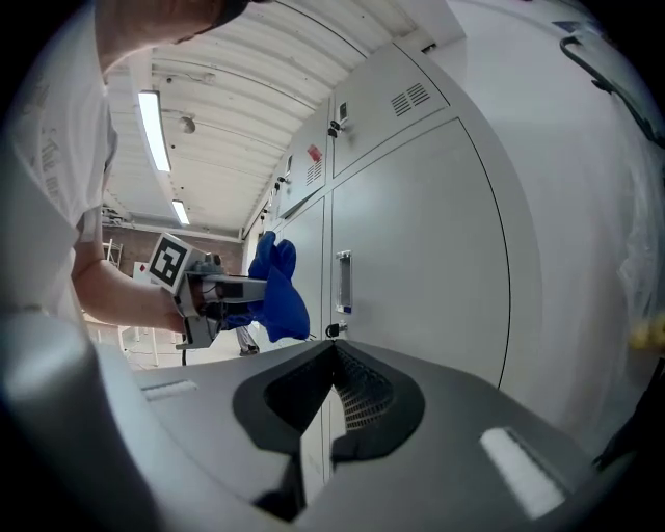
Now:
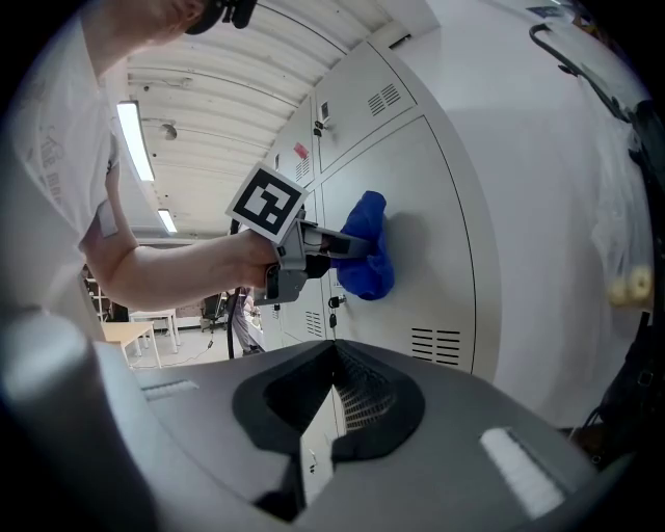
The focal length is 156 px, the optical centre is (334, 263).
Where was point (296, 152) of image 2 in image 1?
[309, 154]
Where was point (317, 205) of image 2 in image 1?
[325, 213]
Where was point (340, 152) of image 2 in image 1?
[356, 155]
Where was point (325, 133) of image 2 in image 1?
[341, 135]
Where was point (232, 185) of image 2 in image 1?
[246, 184]
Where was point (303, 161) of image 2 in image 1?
[316, 164]
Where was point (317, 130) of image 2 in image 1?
[332, 130]
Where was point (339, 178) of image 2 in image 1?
[353, 183]
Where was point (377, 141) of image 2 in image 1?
[401, 144]
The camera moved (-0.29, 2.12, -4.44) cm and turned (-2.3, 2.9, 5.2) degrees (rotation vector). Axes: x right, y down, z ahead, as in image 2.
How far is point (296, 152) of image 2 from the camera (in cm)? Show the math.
In image 1: (309, 154)
Lens distortion: too large to triangulate
Depth by eye ≈ 45.7 cm
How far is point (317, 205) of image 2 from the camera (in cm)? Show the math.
In image 1: (325, 213)
Lens distortion: small
With the camera's turn undone = (325, 213) rotated by (2.3, -2.9, -5.2) degrees = (312, 207)
Parallax in x = 312 - 317 = -5 px, too small to triangulate
Depth by eye ≈ 37.7 cm
